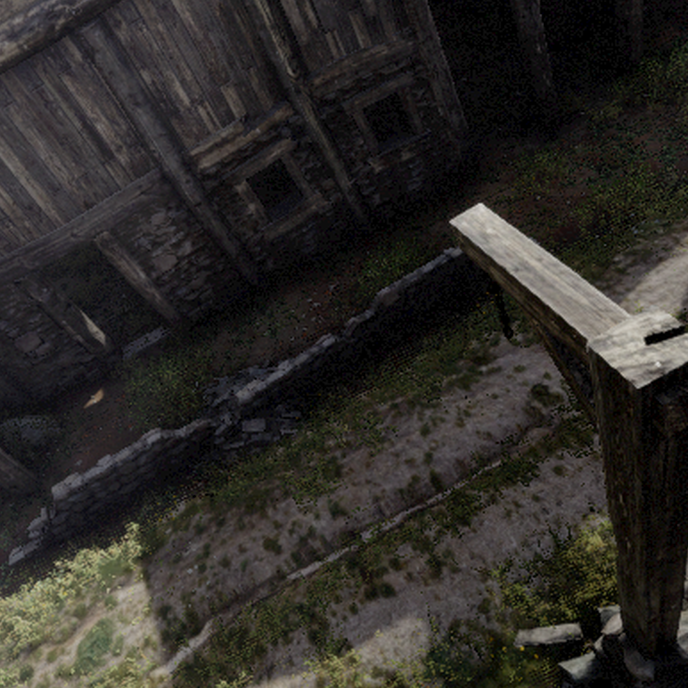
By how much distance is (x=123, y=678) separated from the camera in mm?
6589

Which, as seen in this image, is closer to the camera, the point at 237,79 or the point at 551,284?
the point at 551,284

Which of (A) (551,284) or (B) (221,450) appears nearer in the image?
(A) (551,284)

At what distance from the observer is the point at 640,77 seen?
40.3 feet

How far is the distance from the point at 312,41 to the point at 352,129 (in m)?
1.53

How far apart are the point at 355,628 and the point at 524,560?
207 cm

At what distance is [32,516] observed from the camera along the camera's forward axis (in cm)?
925

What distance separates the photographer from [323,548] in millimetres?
7054

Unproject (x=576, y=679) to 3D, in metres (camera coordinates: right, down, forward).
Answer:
(2.20, 3.17, 4.92)

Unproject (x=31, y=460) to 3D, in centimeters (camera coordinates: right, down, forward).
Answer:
(-544, 210, 1005)

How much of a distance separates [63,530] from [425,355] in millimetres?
6150

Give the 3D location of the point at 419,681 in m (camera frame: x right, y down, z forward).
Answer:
(0.80, 3.56, 5.56)

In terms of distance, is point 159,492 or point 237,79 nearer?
point 159,492

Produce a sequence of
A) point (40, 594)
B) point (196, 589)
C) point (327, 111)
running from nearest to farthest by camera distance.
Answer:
point (196, 589) → point (40, 594) → point (327, 111)

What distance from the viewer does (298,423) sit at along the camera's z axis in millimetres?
8887

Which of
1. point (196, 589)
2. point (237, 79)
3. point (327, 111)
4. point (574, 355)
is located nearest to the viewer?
point (574, 355)

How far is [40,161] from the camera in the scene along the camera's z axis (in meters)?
9.44

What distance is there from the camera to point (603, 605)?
18.1 feet

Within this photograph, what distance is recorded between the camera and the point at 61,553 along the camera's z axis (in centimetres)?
838

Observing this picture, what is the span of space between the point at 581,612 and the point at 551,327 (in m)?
4.52

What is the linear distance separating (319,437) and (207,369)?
3103 millimetres

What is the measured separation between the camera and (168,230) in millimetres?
10600

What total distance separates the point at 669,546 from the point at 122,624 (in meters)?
6.83
